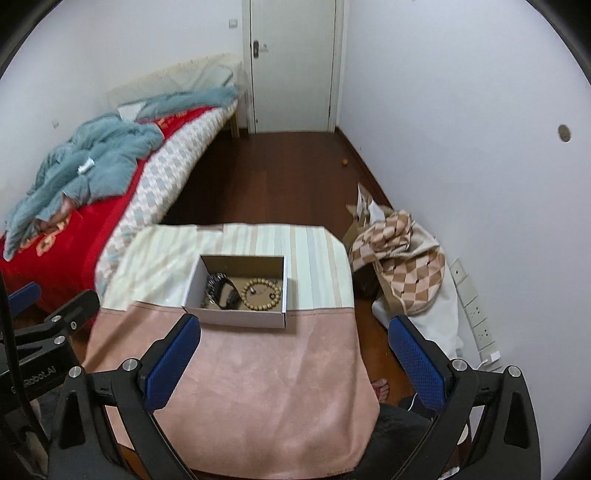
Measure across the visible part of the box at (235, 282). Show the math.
Actual span: about 13.7 cm
Opposite edges: (234, 326), (237, 255)
Span in the image = sqrt((237 - 234)^2 + (326 - 255)^2) = 71 px
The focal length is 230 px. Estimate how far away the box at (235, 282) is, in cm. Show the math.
Depth = focal length * actual span / span in the image = 230 * 13.7 / 71 = 44.4 cm
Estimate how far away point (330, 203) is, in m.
1.403
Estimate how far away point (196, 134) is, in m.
1.062
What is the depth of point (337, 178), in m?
1.601
